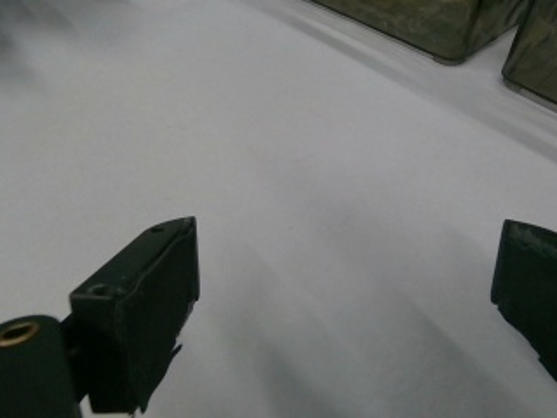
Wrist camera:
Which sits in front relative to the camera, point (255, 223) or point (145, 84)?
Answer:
Looks like point (255, 223).
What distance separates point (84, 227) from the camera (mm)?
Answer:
About 157 mm from the camera.
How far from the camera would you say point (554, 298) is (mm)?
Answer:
Close to 70 mm.
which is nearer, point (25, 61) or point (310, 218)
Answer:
I'd say point (310, 218).
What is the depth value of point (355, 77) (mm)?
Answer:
Looks like 198 mm.
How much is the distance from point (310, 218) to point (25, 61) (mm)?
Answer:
roughly 225 mm
